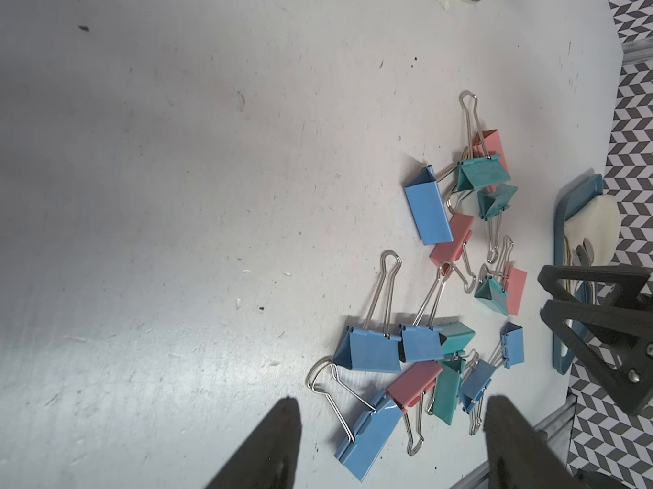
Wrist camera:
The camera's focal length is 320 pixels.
Compute the lateral displacement of the pink clip near (447,253) from the center of the fingertips. Give it in cm. Tell me briefly.
Maybe 6.3 centimetres to the right.
Left or right: where is the blue clip near (425,199) relative to the jaws? Tell me briefly.
Right.
Would the pink clip near (447,253) remain out ahead of the end effector after it moves 7 centimetres forward?
Yes
